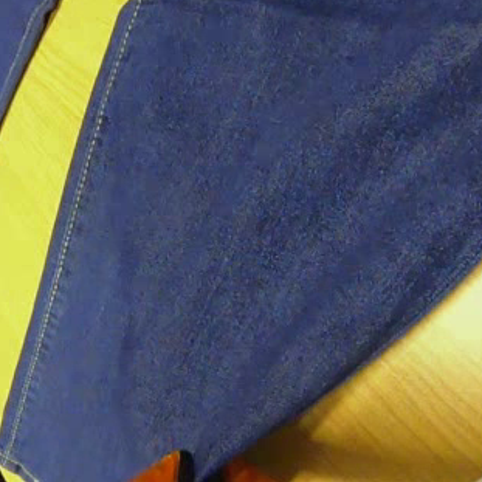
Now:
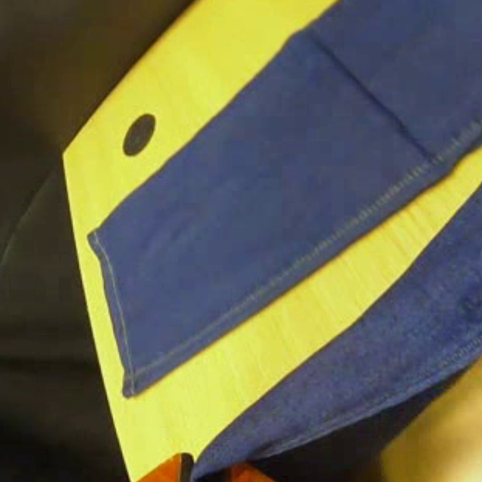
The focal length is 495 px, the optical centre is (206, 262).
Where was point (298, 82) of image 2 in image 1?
out of view
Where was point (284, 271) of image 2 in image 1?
out of view
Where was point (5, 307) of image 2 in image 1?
out of view
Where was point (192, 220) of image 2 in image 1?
out of view
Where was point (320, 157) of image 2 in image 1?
out of view
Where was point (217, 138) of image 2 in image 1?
out of view
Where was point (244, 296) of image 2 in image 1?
out of view
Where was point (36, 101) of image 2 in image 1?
out of view
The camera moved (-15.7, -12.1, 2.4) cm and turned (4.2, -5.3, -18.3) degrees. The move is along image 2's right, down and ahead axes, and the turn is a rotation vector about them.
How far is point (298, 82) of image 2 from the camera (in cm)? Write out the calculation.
Same point in image 1: out of view, so can't triangulate
Depth: about 38.9 cm
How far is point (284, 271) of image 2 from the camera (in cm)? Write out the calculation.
Same point in image 1: out of view, so can't triangulate
Depth: about 34.3 cm
